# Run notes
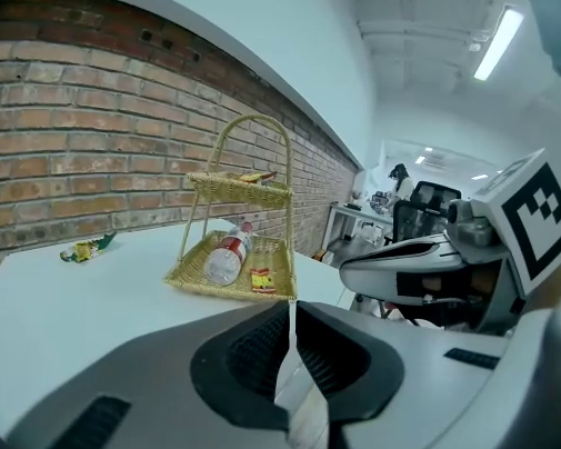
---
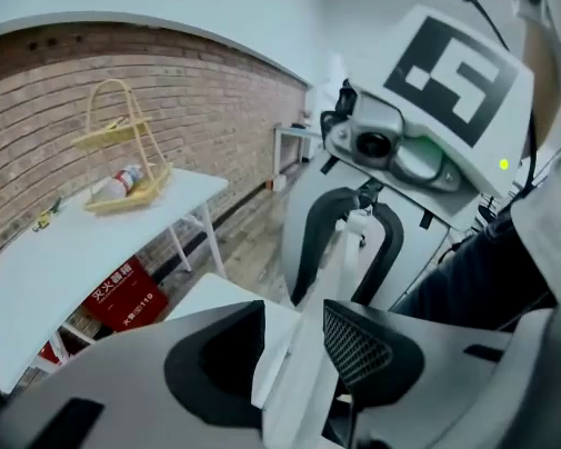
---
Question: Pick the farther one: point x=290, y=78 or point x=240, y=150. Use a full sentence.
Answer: Comparing how far point x=290, y=78 and point x=240, y=150 are from the camera, the farther is point x=290, y=78.

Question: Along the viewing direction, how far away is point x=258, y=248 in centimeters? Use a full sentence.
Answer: The distance between the lens and point x=258, y=248 is 134.9 centimetres.

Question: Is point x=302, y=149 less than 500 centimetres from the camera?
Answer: yes

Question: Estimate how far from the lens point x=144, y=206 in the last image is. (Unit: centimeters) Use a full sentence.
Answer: Looking through the camera, point x=144, y=206 in the last image is about 40.5 centimetres away.

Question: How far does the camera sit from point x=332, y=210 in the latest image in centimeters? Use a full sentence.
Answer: The estimated depth of point x=332, y=210 in the latest image from the camera is 13.2 centimetres.

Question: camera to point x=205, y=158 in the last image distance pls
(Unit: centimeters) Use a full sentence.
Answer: Relative to the camera, point x=205, y=158 in the last image sits at a depth of 111.5 centimetres.

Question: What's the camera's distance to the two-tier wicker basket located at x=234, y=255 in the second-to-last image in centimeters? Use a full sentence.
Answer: The depth at the two-tier wicker basket located at x=234, y=255 in the second-to-last image is 31.2 centimetres.

